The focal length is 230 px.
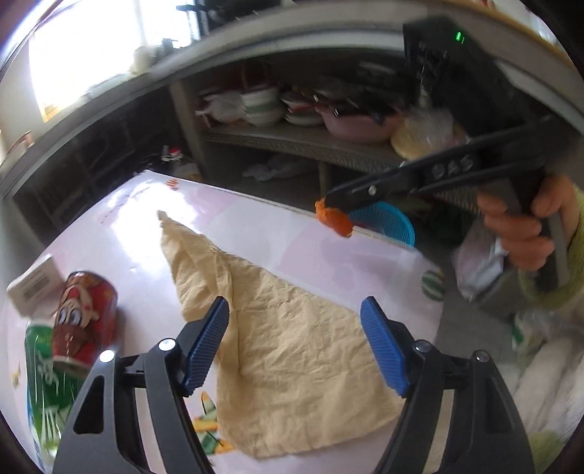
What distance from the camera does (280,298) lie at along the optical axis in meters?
0.169

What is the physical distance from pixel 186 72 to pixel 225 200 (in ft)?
2.474

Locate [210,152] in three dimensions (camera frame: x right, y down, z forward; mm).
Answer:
(-397, -453, 980)

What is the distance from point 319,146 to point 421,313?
22.57 inches

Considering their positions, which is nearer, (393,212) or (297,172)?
(393,212)

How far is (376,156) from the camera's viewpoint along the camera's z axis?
20.76 inches

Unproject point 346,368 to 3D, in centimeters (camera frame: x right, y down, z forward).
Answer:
(3.4, 7.8, 12.4)

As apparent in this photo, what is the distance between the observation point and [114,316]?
155 mm

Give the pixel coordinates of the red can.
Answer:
(86,321)

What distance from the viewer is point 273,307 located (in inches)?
6.40

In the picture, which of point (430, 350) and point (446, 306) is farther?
point (446, 306)

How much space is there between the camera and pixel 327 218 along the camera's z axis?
15.3cm

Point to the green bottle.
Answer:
(44,379)

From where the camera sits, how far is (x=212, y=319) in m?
0.095

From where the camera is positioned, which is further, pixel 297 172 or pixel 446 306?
pixel 297 172

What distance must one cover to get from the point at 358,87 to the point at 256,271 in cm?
79.6

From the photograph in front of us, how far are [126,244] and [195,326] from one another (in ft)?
0.791

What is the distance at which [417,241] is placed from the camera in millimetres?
775

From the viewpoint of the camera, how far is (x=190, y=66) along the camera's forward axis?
0.554m
